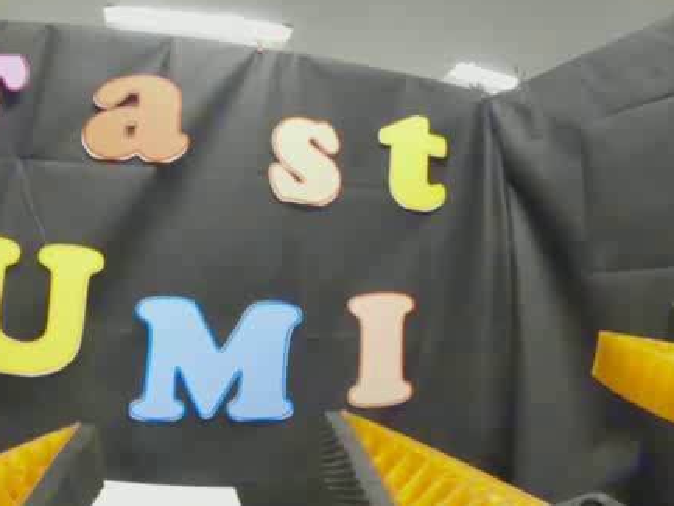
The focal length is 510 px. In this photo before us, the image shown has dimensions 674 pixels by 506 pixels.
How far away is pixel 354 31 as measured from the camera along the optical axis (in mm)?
3361

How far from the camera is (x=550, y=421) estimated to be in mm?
1032

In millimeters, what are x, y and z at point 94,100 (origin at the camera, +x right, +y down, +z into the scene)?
(-587, -426, 1060)

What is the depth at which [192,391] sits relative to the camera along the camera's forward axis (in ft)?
3.360

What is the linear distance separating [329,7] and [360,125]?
2.311 metres

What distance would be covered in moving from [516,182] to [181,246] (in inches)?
37.34

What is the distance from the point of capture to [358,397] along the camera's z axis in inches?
46.12

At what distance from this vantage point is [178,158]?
1.119 m

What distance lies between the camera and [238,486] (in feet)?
3.348

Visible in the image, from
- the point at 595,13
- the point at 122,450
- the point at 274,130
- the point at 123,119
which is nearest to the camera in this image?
the point at 122,450

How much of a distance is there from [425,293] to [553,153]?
54.9 centimetres

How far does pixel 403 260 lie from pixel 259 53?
759mm

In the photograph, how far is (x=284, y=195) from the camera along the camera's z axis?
1.194 m

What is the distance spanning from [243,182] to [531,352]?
0.861 meters

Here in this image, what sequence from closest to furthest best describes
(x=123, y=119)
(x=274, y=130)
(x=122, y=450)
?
(x=122, y=450), (x=123, y=119), (x=274, y=130)

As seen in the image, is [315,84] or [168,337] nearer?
[168,337]

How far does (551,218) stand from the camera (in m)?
1.215

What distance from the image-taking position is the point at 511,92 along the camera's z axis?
4.714 ft

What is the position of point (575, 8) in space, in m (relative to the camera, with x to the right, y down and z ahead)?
(1.867, -1.855, 2.894)

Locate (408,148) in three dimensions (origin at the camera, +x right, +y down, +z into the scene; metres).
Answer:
(0.211, -0.325, 1.369)

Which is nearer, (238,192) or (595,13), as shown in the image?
(238,192)

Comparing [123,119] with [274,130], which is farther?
[274,130]

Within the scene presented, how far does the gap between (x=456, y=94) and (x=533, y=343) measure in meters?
0.898
